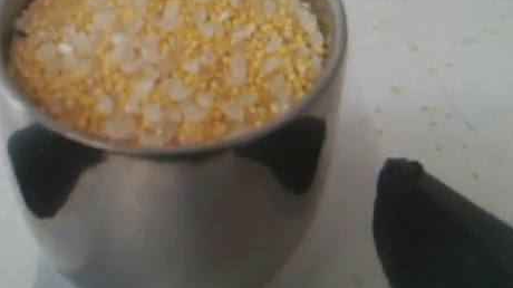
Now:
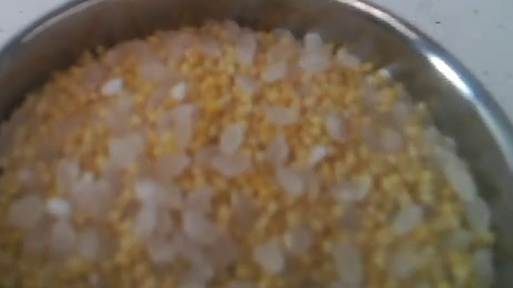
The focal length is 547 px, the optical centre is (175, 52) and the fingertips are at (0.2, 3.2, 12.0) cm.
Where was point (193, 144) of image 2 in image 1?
[147, 14]
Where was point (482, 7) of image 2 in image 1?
out of view
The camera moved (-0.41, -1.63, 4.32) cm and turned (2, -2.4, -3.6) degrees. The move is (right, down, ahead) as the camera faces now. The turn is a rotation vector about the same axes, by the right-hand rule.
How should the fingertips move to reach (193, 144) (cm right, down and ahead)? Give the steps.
Match in image 1: (147, 14)
Lens distortion: small
Corrected for the turn = (147, 14) rotated by (-2, 2.4, 3.6) degrees = (172, 32)
Parallax in y = 32 - 144 = -112 px
Pixels from centre = 32 - 52 = -20 px
Depth = (focal length * move down - pixels from centre * move ahead) / parallax = (547 * (-1.63) - (-20) * 4.32) / (-112) = (-891.61 - (-86.4)) / (-112) = -805.21 / (-112) = 7.2 cm
Right of the camera = (x - centre x) * depth / focal length = (193 - 175) * 7.2 / 547 = 0.2 cm
Down from the camera = (y - centre y) * depth / focal length = (144 - 52) * 7.2 / 547 = 1.2 cm
Offset = (right, down, depth) - fingertips = (0.2, 1.2, 7.2) - (0.2, 3.2, 12.0) = (0.0, -2.0, -4.8) cm
If I closed now, would that point be between the fingertips? no
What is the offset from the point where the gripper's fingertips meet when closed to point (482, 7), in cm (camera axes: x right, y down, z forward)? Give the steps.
Match in image 1: out of view, so can't triangulate
Estimated depth ~ 20.9 cm
Right of the camera = (x - centre x) * depth / focal length = (482 - 175) * 20.9 / 547 = 11.7 cm
Down from the camera = (y - centre y) * depth / focal length = (7 - 52) * 20.9 / 547 = -1.7 cm
Offset = (right, down, depth) - fingertips = (11.7, -1.7, 20.9) - (0.2, 3.2, 12.0) = (11.5, -4.9, 8.9) cm
If I closed now, would that point be between the fingertips? no
